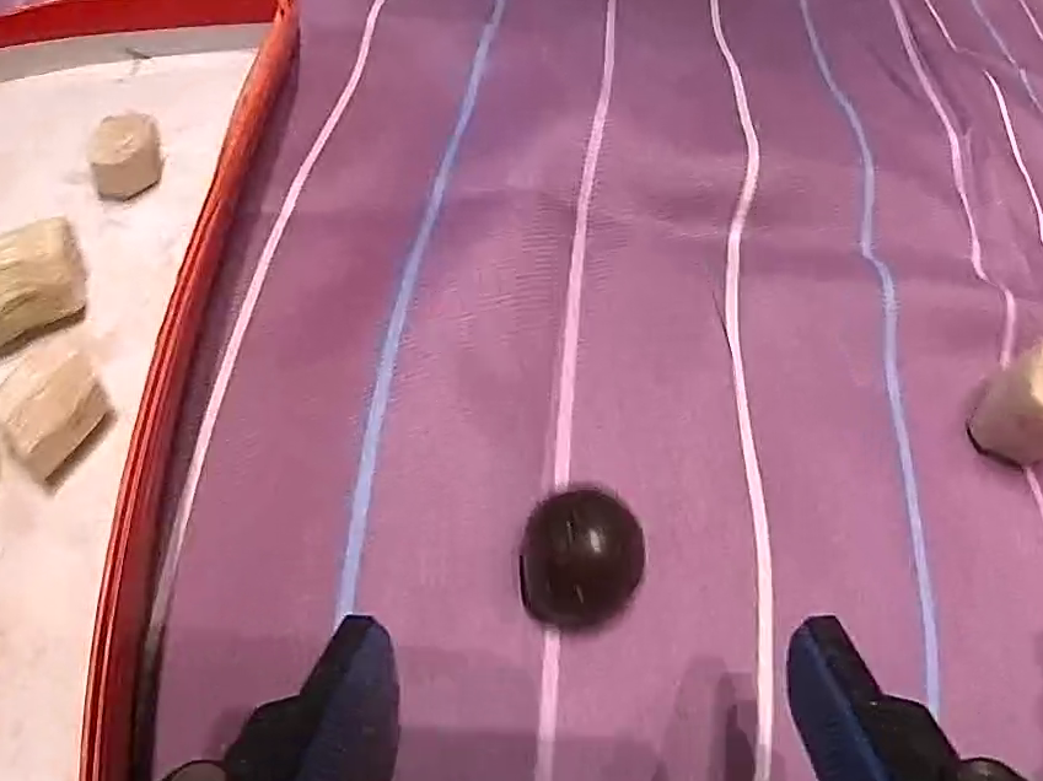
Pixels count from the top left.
- If the beige chunk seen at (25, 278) gets towed away from the middle of the image, which side goes last, left or right?
A: left
B: right
- B
- Does the small dark round fruit seen at (584, 544) sit sideways between the beige chunk and the image's right edge?
A: no
B: yes
- B
- If the picture were mirrored top-to-bottom, would the small dark round fruit seen at (584, 544) then sit nearer the bottom edge than the beige chunk?
A: no
B: yes
- A
